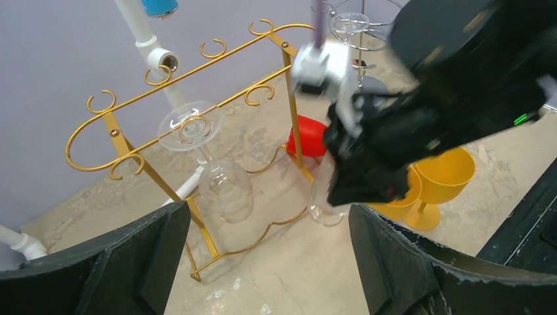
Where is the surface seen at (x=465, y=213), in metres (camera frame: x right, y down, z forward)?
(0.349, 0.103, 0.535)

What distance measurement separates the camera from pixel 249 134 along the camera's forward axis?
28.81 inches

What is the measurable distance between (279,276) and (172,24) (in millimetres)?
580

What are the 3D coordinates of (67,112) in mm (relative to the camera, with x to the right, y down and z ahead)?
(-455, -100, 591)

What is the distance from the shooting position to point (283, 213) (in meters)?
0.586

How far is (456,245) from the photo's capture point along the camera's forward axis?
0.504m

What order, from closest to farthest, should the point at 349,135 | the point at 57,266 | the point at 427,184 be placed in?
the point at 57,266
the point at 349,135
the point at 427,184

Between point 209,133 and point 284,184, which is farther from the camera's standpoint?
point 284,184

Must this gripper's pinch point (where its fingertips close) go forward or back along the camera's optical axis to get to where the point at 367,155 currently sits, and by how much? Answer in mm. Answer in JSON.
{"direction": "forward", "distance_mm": 87}

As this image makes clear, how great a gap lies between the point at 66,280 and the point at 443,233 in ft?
1.912

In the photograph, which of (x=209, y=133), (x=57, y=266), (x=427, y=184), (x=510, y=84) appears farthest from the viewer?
(x=427, y=184)

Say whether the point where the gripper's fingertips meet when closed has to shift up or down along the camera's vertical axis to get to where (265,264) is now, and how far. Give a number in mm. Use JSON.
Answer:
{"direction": "down", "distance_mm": 171}

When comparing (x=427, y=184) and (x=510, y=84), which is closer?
(x=510, y=84)

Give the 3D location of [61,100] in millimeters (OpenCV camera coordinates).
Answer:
(-453, -122, 571)

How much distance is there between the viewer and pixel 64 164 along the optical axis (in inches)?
25.38

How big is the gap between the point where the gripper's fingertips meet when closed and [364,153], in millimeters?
117

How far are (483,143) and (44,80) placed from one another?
0.915m

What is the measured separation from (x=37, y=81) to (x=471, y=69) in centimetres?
69.0

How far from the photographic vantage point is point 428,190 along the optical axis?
1.385ft

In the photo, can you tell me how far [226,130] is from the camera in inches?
29.61

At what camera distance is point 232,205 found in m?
0.364

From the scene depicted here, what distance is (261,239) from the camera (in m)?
0.555

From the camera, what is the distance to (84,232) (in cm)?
62.1

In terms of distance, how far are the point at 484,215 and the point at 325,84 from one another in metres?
0.497

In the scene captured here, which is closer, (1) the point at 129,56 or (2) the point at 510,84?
(2) the point at 510,84

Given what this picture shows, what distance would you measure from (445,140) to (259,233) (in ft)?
1.401

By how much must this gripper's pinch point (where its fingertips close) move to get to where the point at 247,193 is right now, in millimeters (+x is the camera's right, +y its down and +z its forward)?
(-40, 22, 233)
